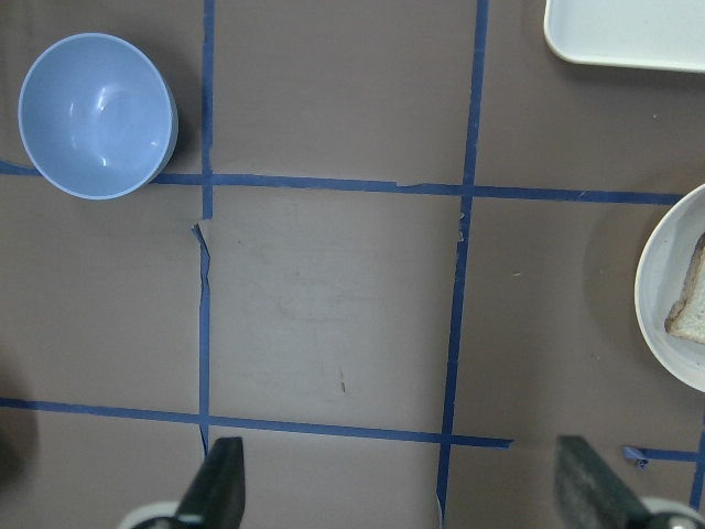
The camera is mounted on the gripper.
Query: Is it a move to the right to line the TCP up with the bread at pixel column 686, row 316? True or false?
Result: True.
Query: How far ahead, along the approach direction, is the bread at pixel column 686, row 316 from the gripper fingers?
Result: 11.2 inches.
